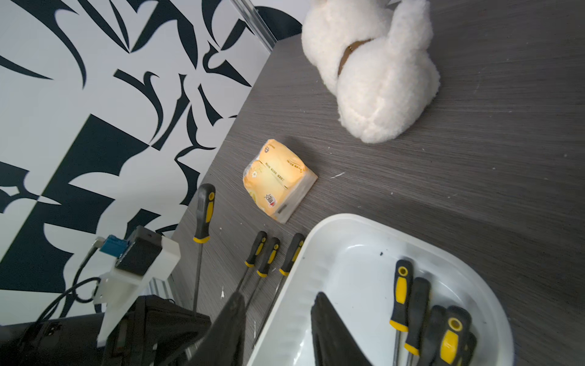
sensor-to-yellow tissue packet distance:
338 mm
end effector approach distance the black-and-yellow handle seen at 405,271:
86 mm
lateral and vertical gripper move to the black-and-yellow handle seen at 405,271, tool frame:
right 123 mm, then down 76 mm
